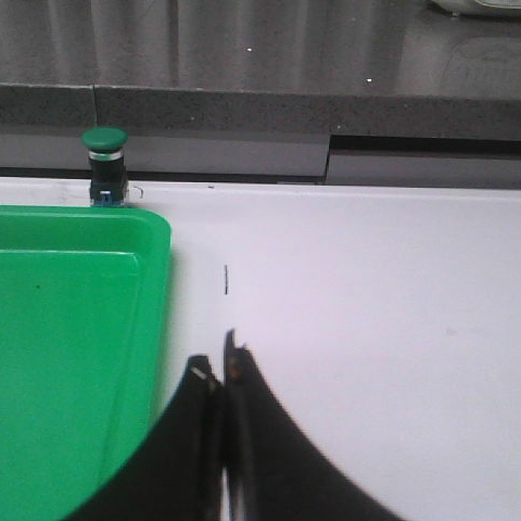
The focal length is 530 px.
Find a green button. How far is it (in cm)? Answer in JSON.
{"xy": [100, 138], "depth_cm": 44.0}
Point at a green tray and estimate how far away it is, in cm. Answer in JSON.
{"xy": [15, 317], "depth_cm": 35.6}
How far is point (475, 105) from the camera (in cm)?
49.2
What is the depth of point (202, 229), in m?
0.47
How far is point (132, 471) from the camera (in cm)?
7.2
